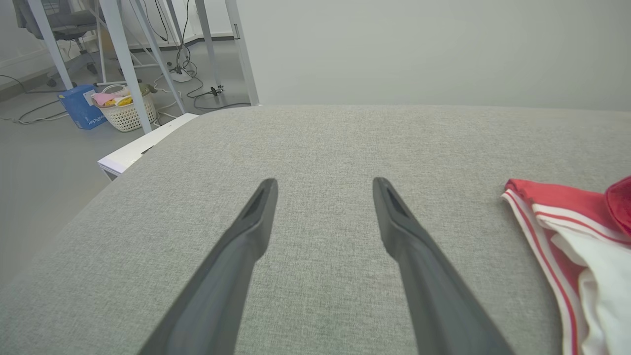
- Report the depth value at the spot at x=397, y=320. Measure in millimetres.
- Maybe 151 mm.
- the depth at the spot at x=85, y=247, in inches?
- I'd say 8.7 in.
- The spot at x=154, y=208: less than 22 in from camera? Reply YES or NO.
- YES
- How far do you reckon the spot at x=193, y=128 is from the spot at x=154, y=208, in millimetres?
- roughly 189 mm
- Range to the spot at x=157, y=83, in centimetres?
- 184.0 cm, roughly.
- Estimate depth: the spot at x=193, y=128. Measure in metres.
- Depth: 0.400 m.
